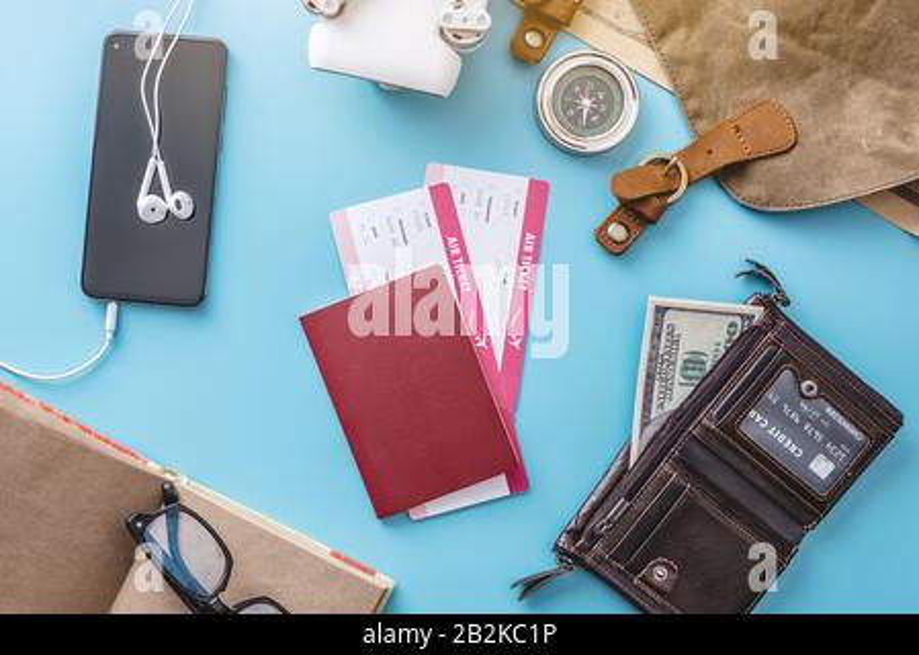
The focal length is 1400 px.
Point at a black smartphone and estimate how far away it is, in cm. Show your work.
Position in the image: (125, 168)
Edges: (140, 301), (168, 37)
Size in pixels = √((168 - 140)² + (301 - 37)²) = 265 px
True size ≈ 15.2 cm
Depth = focal length × true size / size in pixels = 1400 × 15.2 / 265 = 80.3 cm
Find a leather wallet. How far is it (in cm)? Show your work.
Position in the image: (731, 475)
Edges: (522, 594), (850, 373)
Size in pixels = √((850 - 522)² + (594 - 373)²) = 396 px
True size ≈ 22.8 cm
Depth = focal length × true size / size in pixels = 1400 × 22.8 / 396 = 80.6 cm
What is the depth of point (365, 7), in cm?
75.9
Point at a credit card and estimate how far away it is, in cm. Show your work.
Position in the image: (803, 432)
Edges: (762, 398), (846, 469)
Size in pixels = √((846 - 762)² + (469 - 398)²) = 110 px
True size ≈ 6.4 cm
Depth = focal length × true size / size in pixels = 1400 × 6.4 / 110 = 81.5 cm
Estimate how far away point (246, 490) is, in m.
0.809
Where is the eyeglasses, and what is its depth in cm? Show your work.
Position in the image: (191, 557)
Edges: (148, 514), (246, 613)
Size in pixels = √((246 - 148)² + (613 - 514)²) = 139 px
True size ≈ 7.7 cm
Depth = focal length × true size / size in pixels = 1400 × 7.7 / 139 = 77.6 cm
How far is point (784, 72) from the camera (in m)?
0.813
